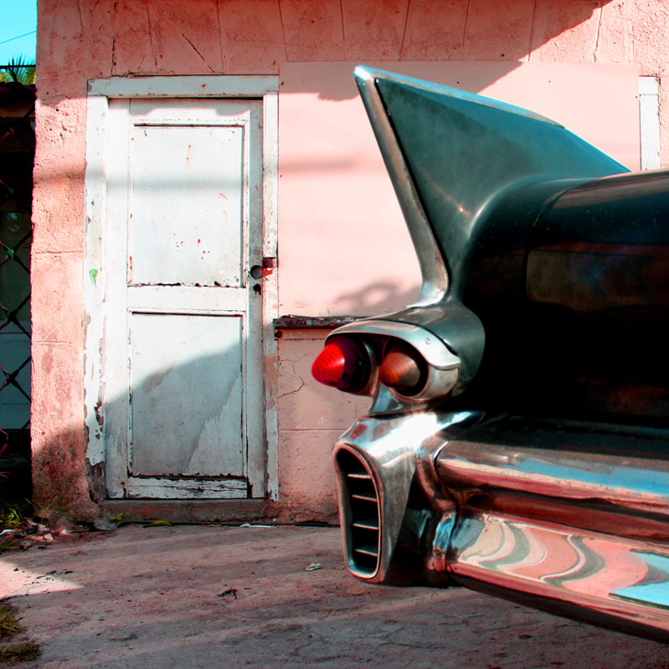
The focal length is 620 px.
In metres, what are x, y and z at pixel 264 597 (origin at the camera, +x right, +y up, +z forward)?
(-0.27, -1.02, 2.41)

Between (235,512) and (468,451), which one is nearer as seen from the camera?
(468,451)

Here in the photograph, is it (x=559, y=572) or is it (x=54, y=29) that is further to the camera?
(x=54, y=29)

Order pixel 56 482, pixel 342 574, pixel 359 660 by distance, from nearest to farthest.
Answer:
pixel 359 660 < pixel 342 574 < pixel 56 482

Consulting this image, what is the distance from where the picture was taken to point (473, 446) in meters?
1.22

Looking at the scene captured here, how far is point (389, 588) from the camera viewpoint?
2489 millimetres

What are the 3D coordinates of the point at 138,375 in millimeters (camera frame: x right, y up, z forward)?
(-1119, -236, 3552)

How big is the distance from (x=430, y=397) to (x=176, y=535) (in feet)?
7.97

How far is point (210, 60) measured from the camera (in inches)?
139

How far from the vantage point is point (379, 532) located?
1233 millimetres

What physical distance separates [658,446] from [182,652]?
1.59 metres

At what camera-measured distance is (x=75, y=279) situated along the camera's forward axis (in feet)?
11.5

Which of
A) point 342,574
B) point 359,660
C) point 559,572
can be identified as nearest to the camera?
point 559,572

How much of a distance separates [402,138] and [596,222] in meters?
0.47

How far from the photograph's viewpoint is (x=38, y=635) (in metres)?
2.13

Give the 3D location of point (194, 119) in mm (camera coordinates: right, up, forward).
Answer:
(-803, 1228, 3562)

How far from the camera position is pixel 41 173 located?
3.55 metres

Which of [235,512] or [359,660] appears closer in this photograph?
[359,660]

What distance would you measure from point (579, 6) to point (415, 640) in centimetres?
341

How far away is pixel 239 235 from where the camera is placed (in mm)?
3547

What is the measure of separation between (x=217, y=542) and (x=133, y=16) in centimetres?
293

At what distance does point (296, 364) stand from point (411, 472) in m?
2.25

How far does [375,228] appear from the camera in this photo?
349 cm
